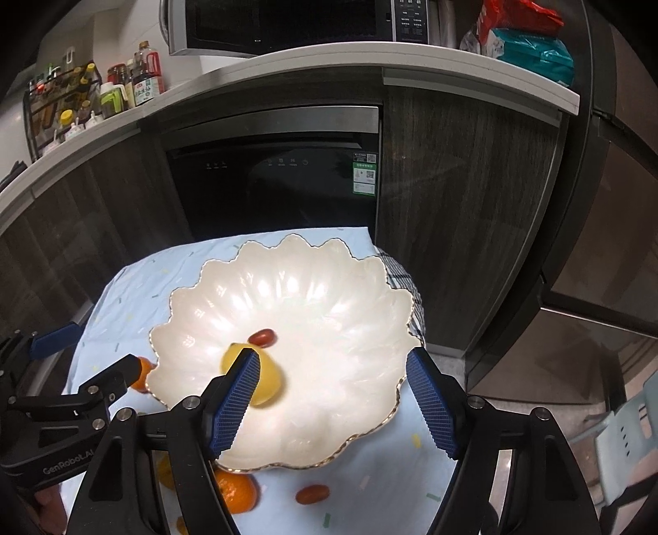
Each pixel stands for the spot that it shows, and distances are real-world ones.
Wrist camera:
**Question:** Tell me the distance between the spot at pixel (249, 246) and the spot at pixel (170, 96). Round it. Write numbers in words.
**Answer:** Forty-seven centimetres.

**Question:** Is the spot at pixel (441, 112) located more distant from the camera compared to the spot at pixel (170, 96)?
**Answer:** No.

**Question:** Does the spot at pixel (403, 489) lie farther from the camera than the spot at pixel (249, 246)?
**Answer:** No.

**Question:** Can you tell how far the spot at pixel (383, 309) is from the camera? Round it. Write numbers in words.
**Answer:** Twenty-seven centimetres.

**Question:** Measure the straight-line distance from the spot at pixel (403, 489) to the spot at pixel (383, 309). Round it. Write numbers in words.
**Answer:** Nineteen centimetres.

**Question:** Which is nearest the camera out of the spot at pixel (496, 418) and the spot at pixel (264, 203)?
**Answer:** The spot at pixel (496, 418).

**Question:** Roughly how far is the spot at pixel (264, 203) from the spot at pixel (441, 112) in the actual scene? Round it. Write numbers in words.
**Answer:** Forty-three centimetres.

